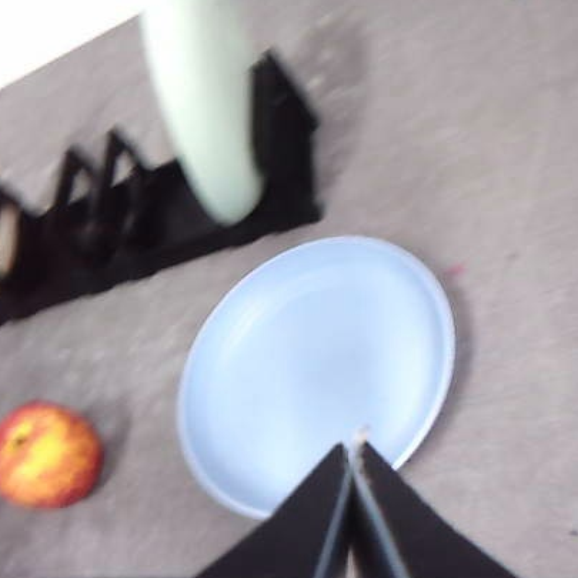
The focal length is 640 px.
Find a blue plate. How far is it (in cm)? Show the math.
Pixel: (330, 344)
Edges: (178, 420), (452, 317)
Size in pixels = sqrt((452 - 178)^2 + (420 - 317)^2) = 293 px
Actual size: about 19.9 cm
Distance = focal length * actual size / size in pixels = 640 * 19.9 / 293 = 43.5 cm
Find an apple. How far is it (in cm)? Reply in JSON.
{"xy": [44, 451], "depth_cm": 43.5}
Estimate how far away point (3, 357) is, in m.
0.600
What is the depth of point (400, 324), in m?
0.432
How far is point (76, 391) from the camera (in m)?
0.536
